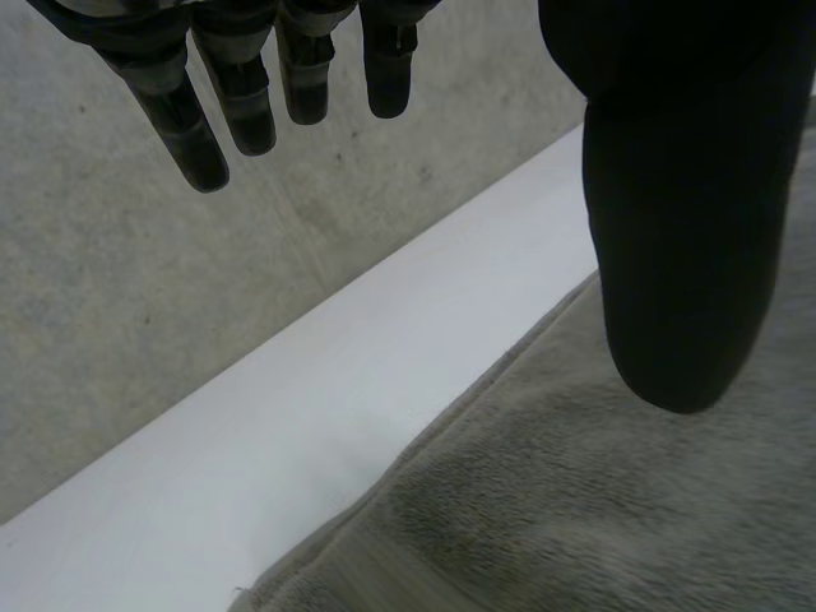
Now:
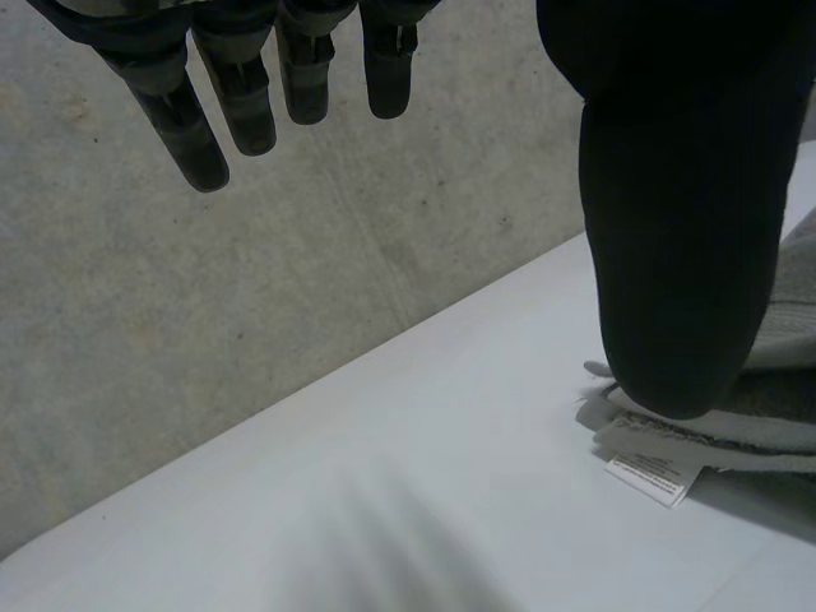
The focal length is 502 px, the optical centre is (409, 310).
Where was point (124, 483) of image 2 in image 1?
[29, 501]
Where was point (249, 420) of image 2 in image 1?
[170, 410]
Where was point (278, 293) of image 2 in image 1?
[186, 269]
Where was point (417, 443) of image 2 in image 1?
[361, 419]
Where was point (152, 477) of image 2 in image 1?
[63, 489]
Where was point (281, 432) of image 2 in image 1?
[208, 421]
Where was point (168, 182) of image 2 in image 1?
[31, 148]
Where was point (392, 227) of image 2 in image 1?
[306, 186]
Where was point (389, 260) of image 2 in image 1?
[306, 222]
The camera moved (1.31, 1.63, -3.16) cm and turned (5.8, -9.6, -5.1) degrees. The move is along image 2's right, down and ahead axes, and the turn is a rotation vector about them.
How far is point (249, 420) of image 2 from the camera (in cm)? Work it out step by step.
Match in image 1: (170, 410)
Lens distortion: small
With the camera's turn undone = (170, 410) rotated by (-5.8, 9.6, 5.1) degrees = (253, 439)
Shift in y = 439 - 420 = 19 px
Pixels from centre = 439 - 310 = 129 px
Depth = (focal length * move down - pixels from centre * move ahead) / shift = (502 * 1.63 - 129 * (-3.16)) / 19 = (818.26 - (-407.64)) / 19 = 1225.9 / 19 = 64.5 cm
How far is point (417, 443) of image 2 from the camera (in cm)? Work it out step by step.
Match in image 1: (361, 419)
Lens distortion: small
With the camera's turn undone = (361, 419) rotated by (-5.8, 9.6, 5.1) degrees = (433, 472)
Shift in y = 472 - 443 = 29 px
Pixels from centre = 472 - 310 = 162 px
Depth = (focal length * move down - pixels from centre * move ahead) / shift = (502 * 1.63 - 162 * (-3.16)) / 29 = (818.26 - (-511.92)) / 29 = 1330.18 / 29 = 45.9 cm
